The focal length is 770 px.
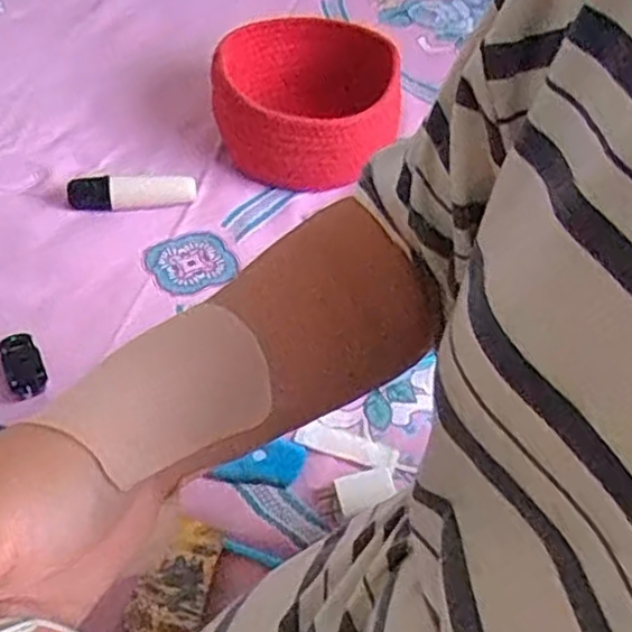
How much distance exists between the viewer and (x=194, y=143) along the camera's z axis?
2.918ft

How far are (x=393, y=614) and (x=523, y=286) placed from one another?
17.7 centimetres

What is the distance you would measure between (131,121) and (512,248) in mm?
729

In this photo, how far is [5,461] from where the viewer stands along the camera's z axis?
0.214 m

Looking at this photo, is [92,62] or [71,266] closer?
[71,266]

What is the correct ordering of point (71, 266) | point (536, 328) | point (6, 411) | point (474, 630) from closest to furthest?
point (536, 328) < point (474, 630) < point (6, 411) < point (71, 266)

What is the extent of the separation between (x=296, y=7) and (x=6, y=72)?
41.7 centimetres

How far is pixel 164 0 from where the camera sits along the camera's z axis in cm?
109.8

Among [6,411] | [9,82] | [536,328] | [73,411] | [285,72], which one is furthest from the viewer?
[9,82]

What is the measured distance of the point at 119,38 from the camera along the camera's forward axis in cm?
103.4

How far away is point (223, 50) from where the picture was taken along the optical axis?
856mm

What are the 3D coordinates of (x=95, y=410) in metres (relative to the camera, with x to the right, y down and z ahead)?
(-0.069, 0.030, 0.242)

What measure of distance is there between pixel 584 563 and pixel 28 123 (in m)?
0.844

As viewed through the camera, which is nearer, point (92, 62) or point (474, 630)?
point (474, 630)

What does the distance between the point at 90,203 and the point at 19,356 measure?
215mm

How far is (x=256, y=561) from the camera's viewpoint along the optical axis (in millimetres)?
564

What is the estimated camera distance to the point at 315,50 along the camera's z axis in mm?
866

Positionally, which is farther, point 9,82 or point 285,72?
point 9,82

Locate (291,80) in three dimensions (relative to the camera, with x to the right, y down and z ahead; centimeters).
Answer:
(-2.7, -26.5, 85.3)

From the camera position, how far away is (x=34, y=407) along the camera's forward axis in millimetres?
663

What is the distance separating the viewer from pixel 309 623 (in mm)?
414

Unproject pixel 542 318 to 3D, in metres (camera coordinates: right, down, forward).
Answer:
(0.078, 0.001, 0.265)

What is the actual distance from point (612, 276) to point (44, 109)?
2.735 ft
